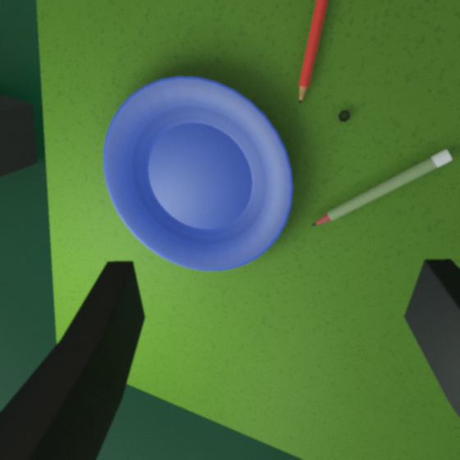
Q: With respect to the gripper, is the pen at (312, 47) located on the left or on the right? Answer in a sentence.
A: For alignment with the pen at (312, 47), the direction of travel is right.
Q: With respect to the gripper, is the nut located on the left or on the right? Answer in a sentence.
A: For alignment with the nut, the direction of travel is right.
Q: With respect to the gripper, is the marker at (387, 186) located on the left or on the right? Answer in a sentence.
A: For alignment with the marker at (387, 186), the direction of travel is right.
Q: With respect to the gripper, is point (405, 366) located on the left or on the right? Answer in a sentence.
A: For alignment with point (405, 366), the direction of travel is right.
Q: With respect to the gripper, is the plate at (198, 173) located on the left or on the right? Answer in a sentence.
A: For alignment with the plate, the direction of travel is left.
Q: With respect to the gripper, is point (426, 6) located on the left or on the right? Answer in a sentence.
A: For alignment with point (426, 6), the direction of travel is right.
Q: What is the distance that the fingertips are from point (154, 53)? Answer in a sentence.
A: The straight-line distance between the gripper tips and point (154, 53) is 346 mm.
